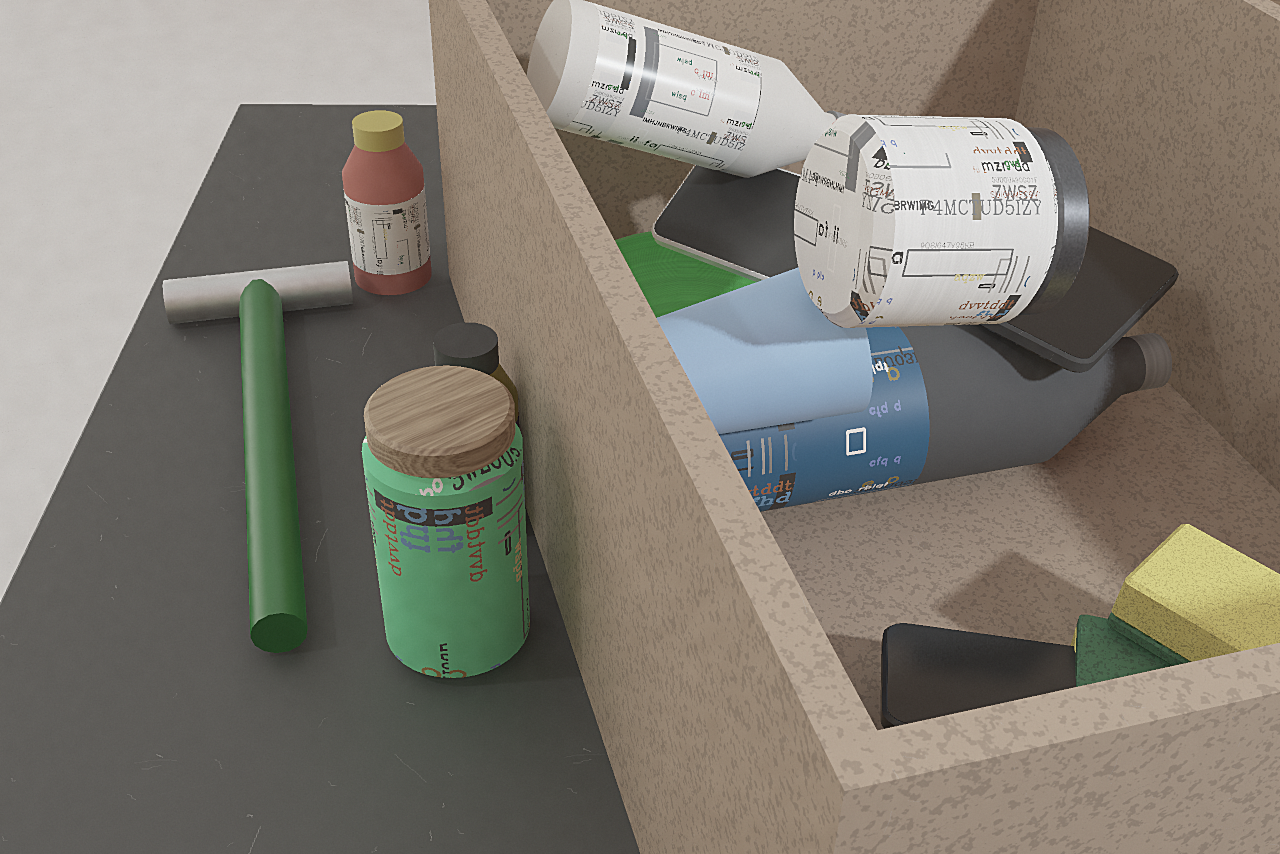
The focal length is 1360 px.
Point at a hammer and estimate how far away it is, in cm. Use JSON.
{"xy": [266, 425], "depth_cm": 71.1}
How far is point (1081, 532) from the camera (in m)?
0.69
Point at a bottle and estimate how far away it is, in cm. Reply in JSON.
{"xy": [670, 91], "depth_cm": 69.0}
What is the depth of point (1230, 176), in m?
0.72
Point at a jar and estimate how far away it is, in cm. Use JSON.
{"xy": [448, 519], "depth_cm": 54.4}
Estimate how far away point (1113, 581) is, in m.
0.66
